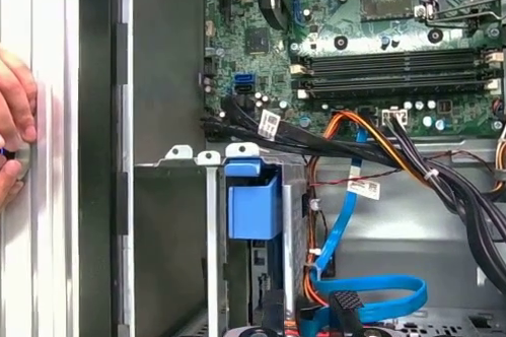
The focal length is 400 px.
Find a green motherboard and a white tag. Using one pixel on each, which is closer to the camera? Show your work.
Green motherboard: pixel (358, 47), depth ≈ 33.3 cm
White tag: pixel (270, 119), depth ≈ 27.0 cm
Compare the depths: 27.0 < 33.3
Closer to the camera: white tag
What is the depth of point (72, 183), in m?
0.403
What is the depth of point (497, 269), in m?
0.209
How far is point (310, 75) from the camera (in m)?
0.331
